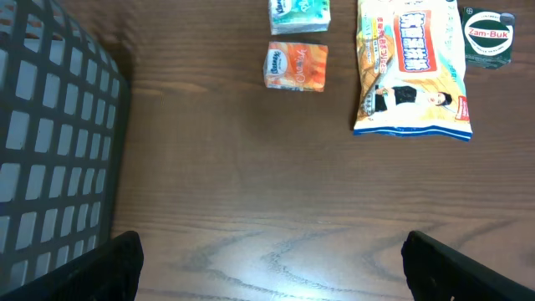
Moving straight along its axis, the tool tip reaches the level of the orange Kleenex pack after 0.269 metres.
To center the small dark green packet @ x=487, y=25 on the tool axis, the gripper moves 0.261 metres to the right and 0.065 metres up.
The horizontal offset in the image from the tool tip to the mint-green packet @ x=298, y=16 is 0.034 metres to the right.
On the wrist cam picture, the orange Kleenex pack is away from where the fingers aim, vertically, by 0.027 metres up.
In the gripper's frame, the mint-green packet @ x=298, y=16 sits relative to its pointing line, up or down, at 0.074 metres up.
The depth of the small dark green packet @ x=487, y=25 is 0.322 metres.
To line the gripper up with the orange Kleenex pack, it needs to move 0.032 metres to the right.
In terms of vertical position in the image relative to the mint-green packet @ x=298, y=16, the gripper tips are further down.
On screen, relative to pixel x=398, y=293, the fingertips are higher.
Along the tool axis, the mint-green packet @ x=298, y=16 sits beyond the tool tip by 0.297 metres.
